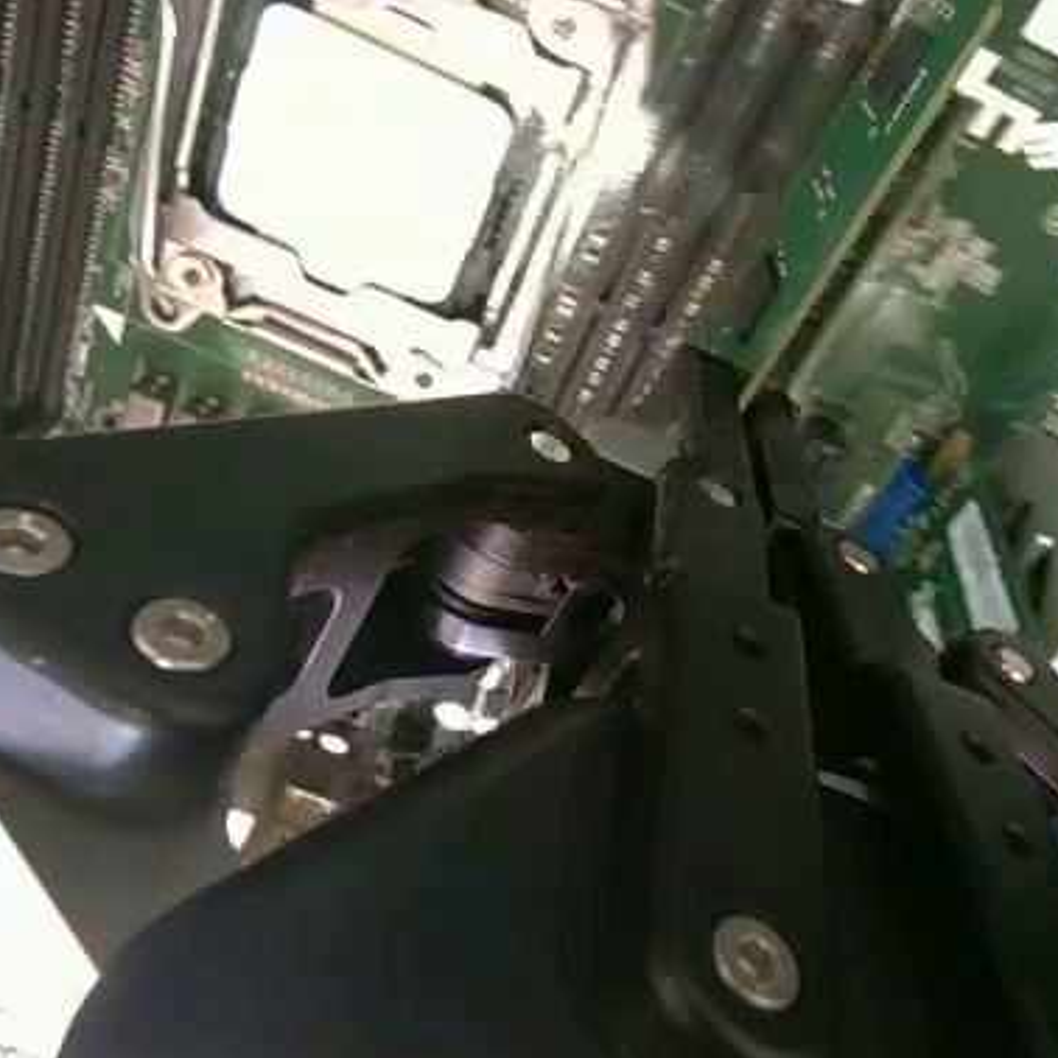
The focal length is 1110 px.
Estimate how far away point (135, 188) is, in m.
0.200
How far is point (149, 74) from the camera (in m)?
0.187
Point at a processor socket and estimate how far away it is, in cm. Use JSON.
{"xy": [393, 113], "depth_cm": 18.1}
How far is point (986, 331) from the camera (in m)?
0.198
